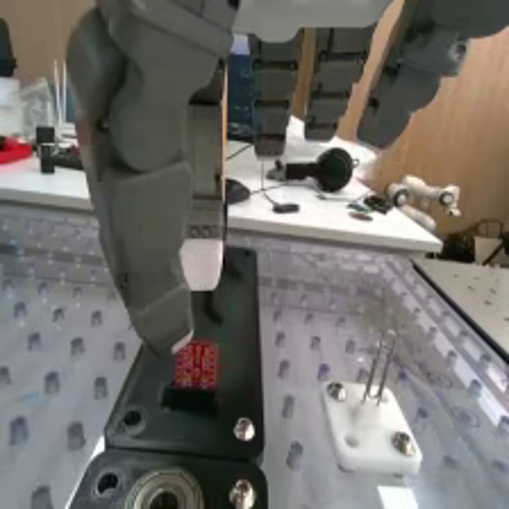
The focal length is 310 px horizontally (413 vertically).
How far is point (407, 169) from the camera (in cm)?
249.4
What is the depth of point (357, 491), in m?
0.129
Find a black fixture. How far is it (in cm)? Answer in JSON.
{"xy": [232, 391], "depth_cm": 15.3}
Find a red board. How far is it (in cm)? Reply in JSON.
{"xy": [196, 364], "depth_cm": 14.4}
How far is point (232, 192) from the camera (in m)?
0.698
